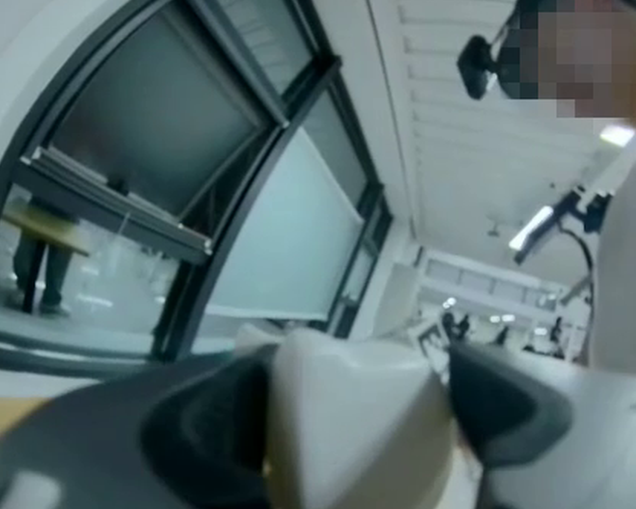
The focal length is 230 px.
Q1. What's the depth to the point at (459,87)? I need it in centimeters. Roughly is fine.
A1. Roughly 128 centimeters.

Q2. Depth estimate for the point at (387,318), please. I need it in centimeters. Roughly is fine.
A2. Roughly 288 centimeters.

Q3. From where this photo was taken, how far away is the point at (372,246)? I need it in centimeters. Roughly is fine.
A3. Roughly 285 centimeters.

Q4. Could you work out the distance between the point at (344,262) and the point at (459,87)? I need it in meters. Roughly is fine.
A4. Roughly 1.99 meters.

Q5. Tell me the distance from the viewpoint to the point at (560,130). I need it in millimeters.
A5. Roughly 1039 millimeters.

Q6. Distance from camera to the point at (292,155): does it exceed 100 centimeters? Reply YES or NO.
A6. YES.

